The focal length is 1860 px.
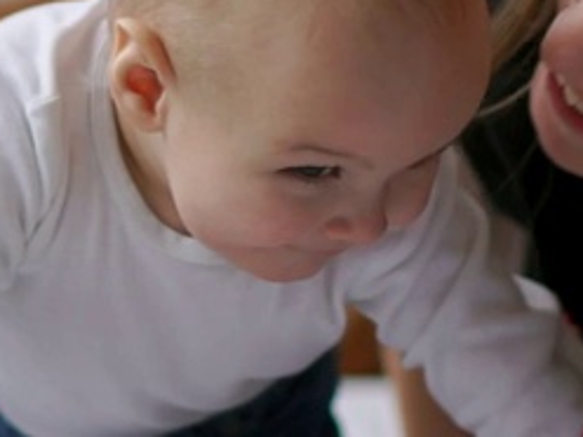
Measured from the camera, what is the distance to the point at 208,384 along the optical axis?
1077 mm

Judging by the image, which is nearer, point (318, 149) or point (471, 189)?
point (318, 149)

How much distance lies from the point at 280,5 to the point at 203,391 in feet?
1.05

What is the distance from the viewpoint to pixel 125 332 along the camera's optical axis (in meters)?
1.03

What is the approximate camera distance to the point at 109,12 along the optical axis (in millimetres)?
954

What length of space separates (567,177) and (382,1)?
410mm

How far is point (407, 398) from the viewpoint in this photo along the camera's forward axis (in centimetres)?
132

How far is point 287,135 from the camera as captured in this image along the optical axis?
0.85m

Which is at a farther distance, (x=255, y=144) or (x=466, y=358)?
(x=466, y=358)

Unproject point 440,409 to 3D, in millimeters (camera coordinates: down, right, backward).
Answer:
(134, 104, -1309)

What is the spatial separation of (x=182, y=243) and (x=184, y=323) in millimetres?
65

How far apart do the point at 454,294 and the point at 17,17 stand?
0.95ft

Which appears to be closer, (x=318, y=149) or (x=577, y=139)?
(x=318, y=149)

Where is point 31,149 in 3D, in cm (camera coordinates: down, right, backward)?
(-4, -13, -95)

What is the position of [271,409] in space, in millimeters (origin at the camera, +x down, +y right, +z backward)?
(118, -12, -1151)

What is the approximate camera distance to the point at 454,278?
3.38ft

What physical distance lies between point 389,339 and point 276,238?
7.7 inches

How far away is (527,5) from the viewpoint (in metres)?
1.06

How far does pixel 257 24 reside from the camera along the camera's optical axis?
0.84 meters

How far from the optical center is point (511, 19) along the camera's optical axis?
106cm

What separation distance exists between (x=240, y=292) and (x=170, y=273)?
40 mm
